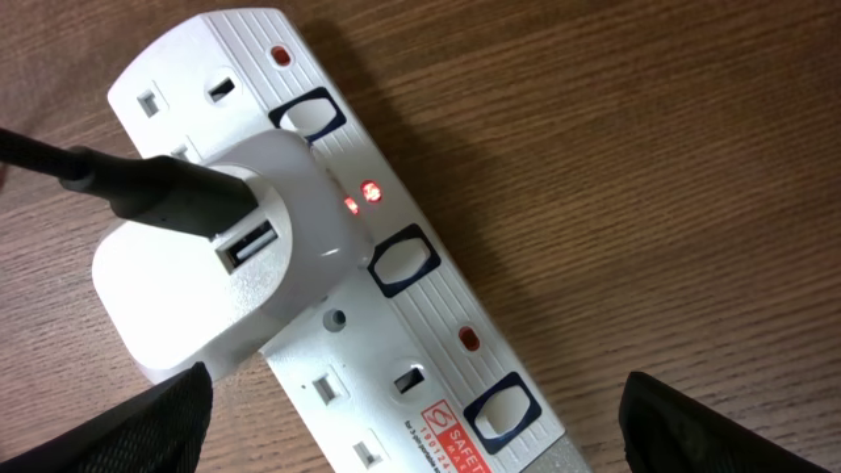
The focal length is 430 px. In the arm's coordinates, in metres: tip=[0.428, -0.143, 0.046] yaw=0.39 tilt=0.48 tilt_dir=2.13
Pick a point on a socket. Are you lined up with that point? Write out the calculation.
Socket: pixel (447, 355)
Going straight down, the gripper lands at: (425, 358)
Offset right in the image ≈ 0.007 m
Offset up in the image ≈ 0.000 m
Image right, in the arm's axes = (cos(yaw), sin(yaw)) = (cos(0.39), sin(0.39)) = (0.925, 0.380)
Image up, in the arm's axes = (-sin(yaw), cos(yaw)) = (-0.380, 0.925)
Move = offset right * image right + offset up * image up = 0.007 * (0.925, 0.380) + 0.000 * (-0.380, 0.925) = (0.006, 0.003) m
New position = tip + move = (0.428, -0.143) + (0.006, 0.003) = (0.434, -0.140) m
Distance to move = sqrt(0.006^2 + 0.003^2) = 0.007 m
Lined up (within 0.02 m)? 0.007 < 0.02, so yes
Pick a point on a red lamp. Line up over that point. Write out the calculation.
Red lamp: pixel (372, 193)
Going straight down, the gripper lands at: (425, 358)
Offset right in the image ≈ -0.017 m
Offset up in the image ≈ 0.049 m
Image right, in the arm's axes = (cos(yaw), sin(yaw)) = (cos(0.39), sin(0.39)) = (0.925, 0.380)
Image up, in the arm's axes = (-sin(yaw), cos(yaw)) = (-0.380, 0.925)
Move = offset right * image right + offset up * image up = -0.017 * (0.925, 0.380) + 0.049 * (-0.380, 0.925) = (-0.034, 0.039) m
New position = tip + move = (0.428, -0.143) + (-0.034, 0.039) = (0.394, -0.104) m
Distance to move = sqrt((-0.034)^2 + 0.039^2) = 0.052 m
Lined up before the move (within 0.02 m)? 0.052 >= 0.02, so no
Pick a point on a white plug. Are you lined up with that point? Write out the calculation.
White plug: pixel (197, 289)
Going straight down, the gripper lands at: (425, 358)
Offset right in the image ≈ -0.052 m
Offset up in the image ≈ 0.021 m
Image right, in the arm's axes = (cos(yaw), sin(yaw)) = (cos(0.39), sin(0.39)) = (0.925, 0.380)
Image up, in the arm's axes = (-sin(yaw), cos(yaw)) = (-0.380, 0.925)
Move = offset right * image right + offset up * image up = -0.052 * (0.925, 0.380) + 0.021 * (-0.380, 0.925) = (-0.056, 0.000) m
New position = tip + move = (0.428, -0.143) + (-0.056, 0.000) = (0.372, -0.143) m
Distance to move = sqrt((-0.056)^2 + 0.000^2) = 0.056 m
Lined up (within 0.02 m)? 0.056 >= 0.02, so no
